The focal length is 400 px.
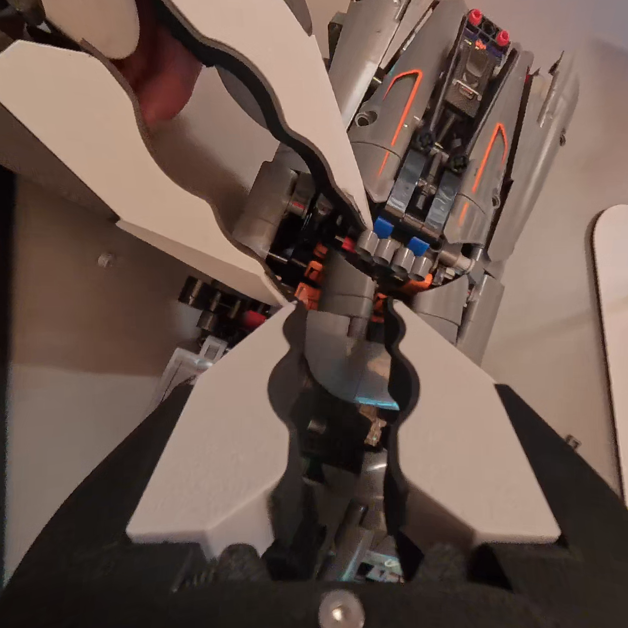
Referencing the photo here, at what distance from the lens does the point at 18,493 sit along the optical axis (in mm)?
172

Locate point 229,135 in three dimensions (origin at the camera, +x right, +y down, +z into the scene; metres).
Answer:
(-0.043, -0.093, 0.220)

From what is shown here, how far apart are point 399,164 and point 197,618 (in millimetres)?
152

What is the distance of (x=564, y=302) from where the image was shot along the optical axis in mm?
242

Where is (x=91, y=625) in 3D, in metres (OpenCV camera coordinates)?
(-0.029, 0.041, 0.051)

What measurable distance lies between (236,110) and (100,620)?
0.745ft

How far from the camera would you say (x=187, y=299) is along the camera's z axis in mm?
156

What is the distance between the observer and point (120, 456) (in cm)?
7.6

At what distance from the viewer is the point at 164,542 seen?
0.200 ft

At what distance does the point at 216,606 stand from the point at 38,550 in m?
0.032

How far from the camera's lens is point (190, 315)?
199mm

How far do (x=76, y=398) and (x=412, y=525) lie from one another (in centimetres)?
16.8

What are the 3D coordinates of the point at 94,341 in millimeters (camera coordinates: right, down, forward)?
(-99, 14, 189)

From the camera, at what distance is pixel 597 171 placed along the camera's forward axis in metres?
0.266

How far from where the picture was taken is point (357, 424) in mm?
153

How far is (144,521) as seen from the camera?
0.064 m
